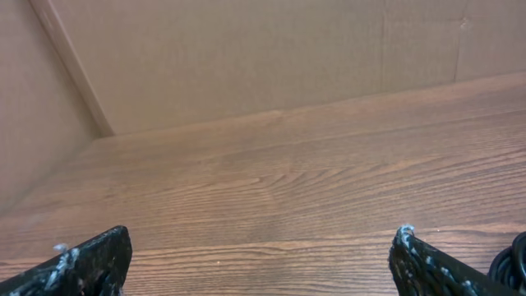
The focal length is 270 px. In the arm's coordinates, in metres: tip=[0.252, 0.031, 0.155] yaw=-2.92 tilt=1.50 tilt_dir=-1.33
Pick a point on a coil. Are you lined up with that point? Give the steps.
Coil: at (512, 263)
Spot straight below the gripper: below the picture
Error right in the picture ≈ 0.173 m
Error up in the picture ≈ 0.072 m
Picture right, in the arm's axes = (cos(yaw), sin(yaw)) = (cos(-2.92), sin(-2.92)) = (-0.976, -0.220)
Picture up, in the arm's axes = (-sin(yaw), cos(yaw)) = (0.220, -0.976)
Move = error right × picture right + error up × picture up = 0.173 × (-0.976, -0.220) + 0.072 × (0.220, -0.976) = (-0.153, -0.108) m
Target = tip + move = (0.252, 0.031) + (-0.153, -0.108) = (0.099, -0.077) m
Length of the move = √((-0.153)² + (-0.108)²) = 0.187 m
Lined up (within 0.02 m)? 0.187 ≥ 0.02, so no
